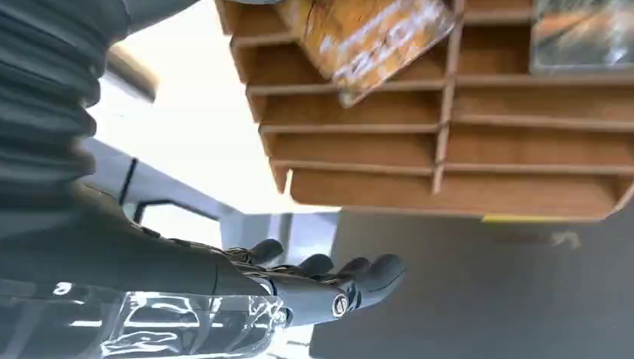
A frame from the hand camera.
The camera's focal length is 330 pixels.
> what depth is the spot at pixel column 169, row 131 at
The range from the camera to the spot at pixel column 169, row 131 is 17.2in.
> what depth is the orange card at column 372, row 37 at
The range from the camera to the orange card at column 372, row 37 is 5.2in.
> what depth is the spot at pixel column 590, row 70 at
The range from the camera to the spot at pixel column 590, row 70 is 4.6in.
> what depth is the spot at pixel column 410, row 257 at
The range from the camera to the spot at pixel column 410, row 257 is 11.3in.
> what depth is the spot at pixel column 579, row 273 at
The range from the camera to the spot at pixel column 579, row 273 is 9.5in.
